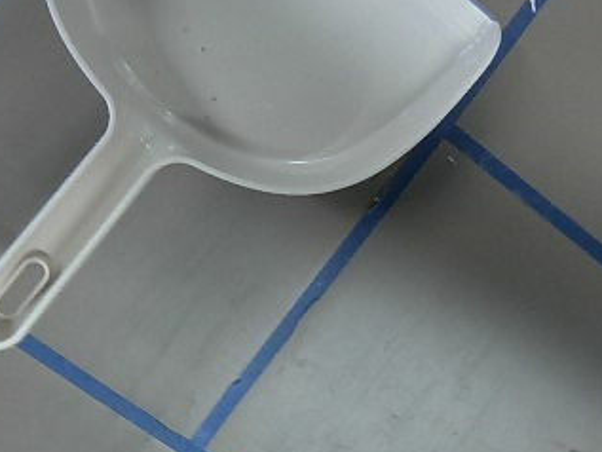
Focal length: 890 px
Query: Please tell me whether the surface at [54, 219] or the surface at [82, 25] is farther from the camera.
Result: The more distant is the surface at [82, 25].
